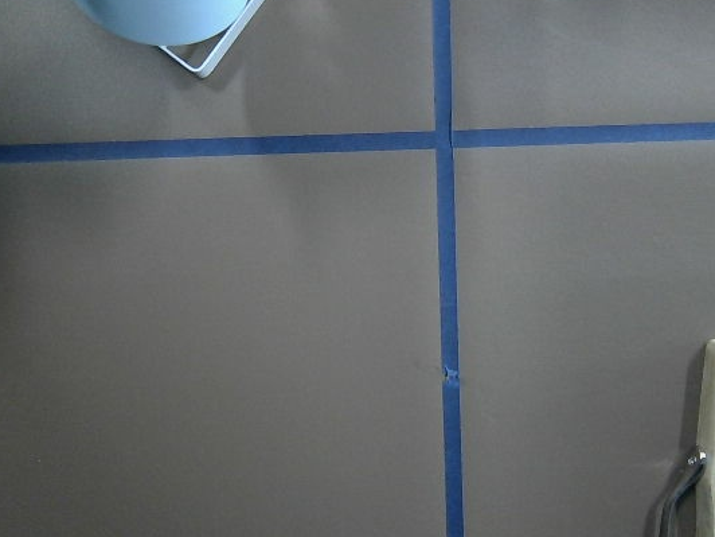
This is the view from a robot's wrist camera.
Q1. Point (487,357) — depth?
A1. about 14.0 inches

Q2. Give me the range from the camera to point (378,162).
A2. about 13.8 inches

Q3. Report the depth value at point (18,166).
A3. about 13.9 inches

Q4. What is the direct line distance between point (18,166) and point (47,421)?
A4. about 5.7 inches

